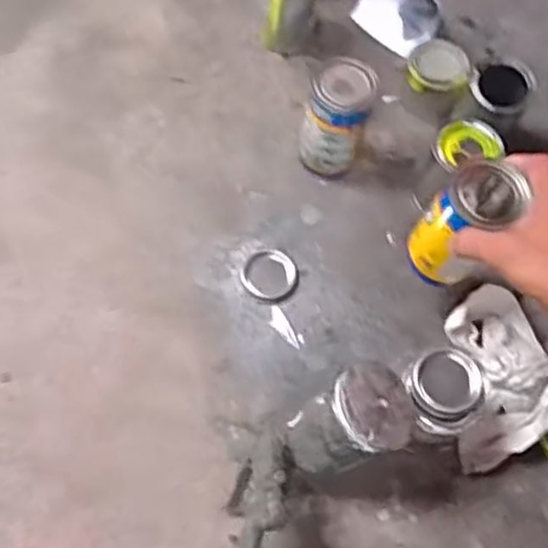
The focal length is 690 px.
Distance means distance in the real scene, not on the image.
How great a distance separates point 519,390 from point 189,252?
38.5 centimetres

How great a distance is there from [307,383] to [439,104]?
0.394 m

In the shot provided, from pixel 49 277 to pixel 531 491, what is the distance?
56.0 centimetres

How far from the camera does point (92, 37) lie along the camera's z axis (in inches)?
35.81

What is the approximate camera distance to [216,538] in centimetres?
67.2

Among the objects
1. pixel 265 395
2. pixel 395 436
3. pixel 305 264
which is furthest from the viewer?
pixel 305 264

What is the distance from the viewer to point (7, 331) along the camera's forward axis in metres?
0.745

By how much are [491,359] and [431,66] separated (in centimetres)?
35.8

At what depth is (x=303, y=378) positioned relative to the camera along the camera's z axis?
723 mm

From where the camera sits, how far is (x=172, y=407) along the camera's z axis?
0.713 m

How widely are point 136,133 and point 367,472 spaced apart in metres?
0.487

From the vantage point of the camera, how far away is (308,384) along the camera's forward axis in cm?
72.0

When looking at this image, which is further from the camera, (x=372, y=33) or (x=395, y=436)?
(x=372, y=33)

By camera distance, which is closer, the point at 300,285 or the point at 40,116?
the point at 300,285

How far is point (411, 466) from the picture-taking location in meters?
0.691

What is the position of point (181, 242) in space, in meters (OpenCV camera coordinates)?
(-0.106, -0.036, 0.793)

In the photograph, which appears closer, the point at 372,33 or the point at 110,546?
the point at 110,546

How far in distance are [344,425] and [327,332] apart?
0.654 feet

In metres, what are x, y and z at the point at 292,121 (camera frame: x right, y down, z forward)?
(0.023, -0.192, 0.864)

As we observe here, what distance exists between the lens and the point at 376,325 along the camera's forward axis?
757 mm

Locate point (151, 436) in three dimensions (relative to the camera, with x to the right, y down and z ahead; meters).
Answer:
(-0.125, 0.165, 0.699)

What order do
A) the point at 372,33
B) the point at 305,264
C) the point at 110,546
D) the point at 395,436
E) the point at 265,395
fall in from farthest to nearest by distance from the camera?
the point at 372,33
the point at 305,264
the point at 265,395
the point at 110,546
the point at 395,436

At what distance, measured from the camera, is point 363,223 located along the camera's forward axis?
81.8 cm
